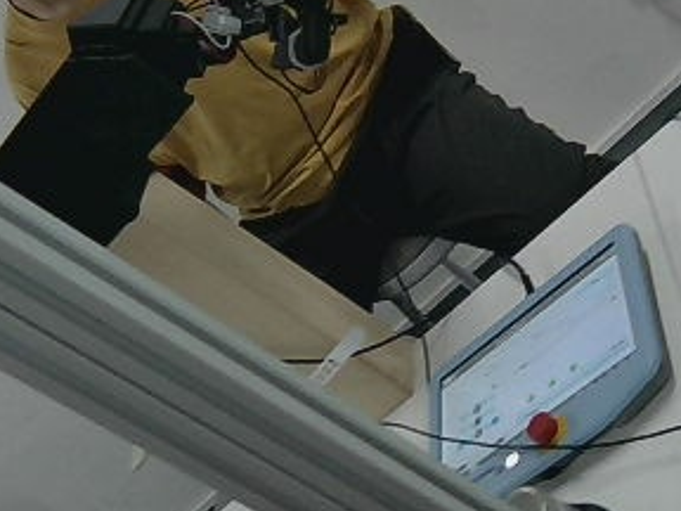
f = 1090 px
Let me know the depth of the spot at (615, 341). [m] Leave out the unit. -> 1.0
Estimate how far from the lens the spot at (221, 339) is. [m] Leave out the unit. -> 0.5
What's the depth of the spot at (627, 86) in this frame (m)? Leave out the unit. -> 2.5
The spot at (240, 152) or the spot at (277, 448): which one is nearer the camera? -> spot at (277, 448)
